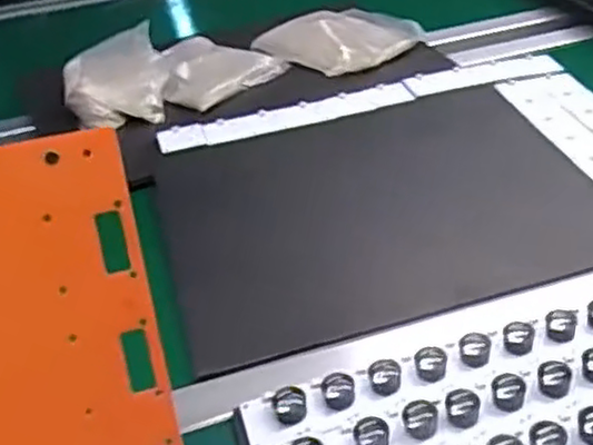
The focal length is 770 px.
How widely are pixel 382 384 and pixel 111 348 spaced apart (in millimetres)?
202

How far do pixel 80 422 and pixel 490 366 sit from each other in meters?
0.282

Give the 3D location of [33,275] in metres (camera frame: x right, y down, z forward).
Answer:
(-0.127, 0.026, 0.384)

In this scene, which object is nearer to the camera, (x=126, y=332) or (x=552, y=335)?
(x=126, y=332)

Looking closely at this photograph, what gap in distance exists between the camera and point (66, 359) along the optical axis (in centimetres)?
38.2

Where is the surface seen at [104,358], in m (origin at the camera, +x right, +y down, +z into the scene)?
(-0.094, 0.067, 0.385)

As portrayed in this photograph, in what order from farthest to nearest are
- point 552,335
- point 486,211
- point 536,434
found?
point 486,211
point 552,335
point 536,434

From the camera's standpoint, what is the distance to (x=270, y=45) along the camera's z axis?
99.7 cm

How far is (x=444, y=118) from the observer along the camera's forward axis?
814 mm

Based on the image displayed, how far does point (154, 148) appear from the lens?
82.8cm

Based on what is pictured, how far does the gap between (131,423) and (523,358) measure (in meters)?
0.282

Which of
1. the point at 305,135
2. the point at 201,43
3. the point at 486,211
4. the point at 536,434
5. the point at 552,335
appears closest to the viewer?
the point at 536,434

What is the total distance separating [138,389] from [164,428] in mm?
23

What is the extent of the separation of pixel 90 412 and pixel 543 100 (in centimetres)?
62.2

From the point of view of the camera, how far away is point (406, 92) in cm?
86.1

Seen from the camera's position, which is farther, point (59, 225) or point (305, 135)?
point (305, 135)

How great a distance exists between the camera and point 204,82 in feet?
3.070

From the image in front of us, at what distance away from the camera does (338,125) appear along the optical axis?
82.9 cm

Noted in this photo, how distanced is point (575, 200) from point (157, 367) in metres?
0.458

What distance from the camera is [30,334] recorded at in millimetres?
383

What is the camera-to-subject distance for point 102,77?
87.0cm

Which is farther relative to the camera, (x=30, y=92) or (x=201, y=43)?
(x=30, y=92)

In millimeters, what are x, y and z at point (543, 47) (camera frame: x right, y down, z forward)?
(310, -220, 943)
